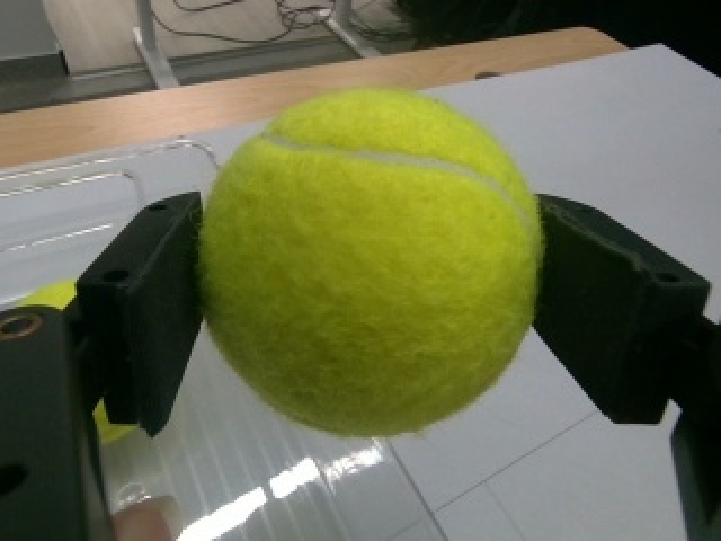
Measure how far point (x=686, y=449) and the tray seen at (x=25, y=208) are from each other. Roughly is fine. 308 mm
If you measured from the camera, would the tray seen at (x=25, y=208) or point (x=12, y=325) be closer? point (x=12, y=325)
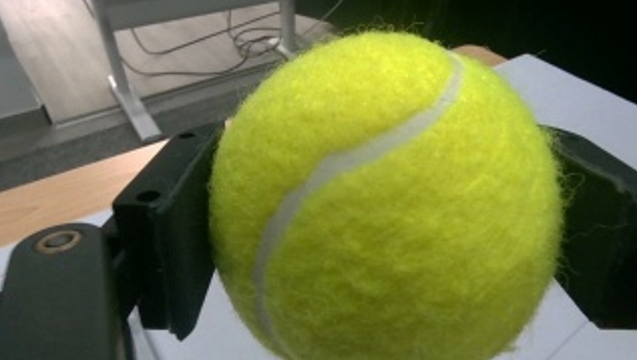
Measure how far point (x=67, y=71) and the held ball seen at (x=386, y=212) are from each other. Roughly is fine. 2269 mm
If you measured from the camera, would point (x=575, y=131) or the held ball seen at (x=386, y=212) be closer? the held ball seen at (x=386, y=212)
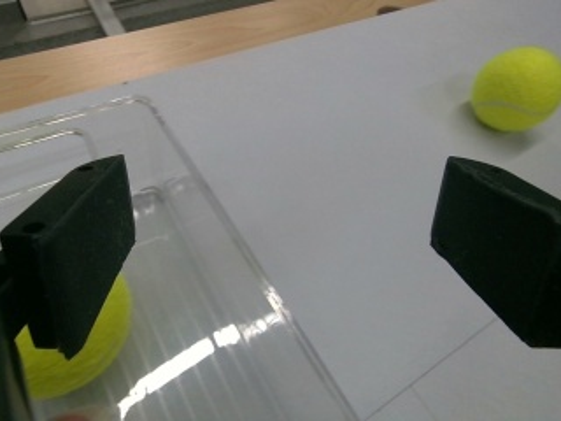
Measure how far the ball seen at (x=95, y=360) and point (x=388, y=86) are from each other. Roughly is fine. 321 mm
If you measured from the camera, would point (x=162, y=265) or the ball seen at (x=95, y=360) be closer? the ball seen at (x=95, y=360)
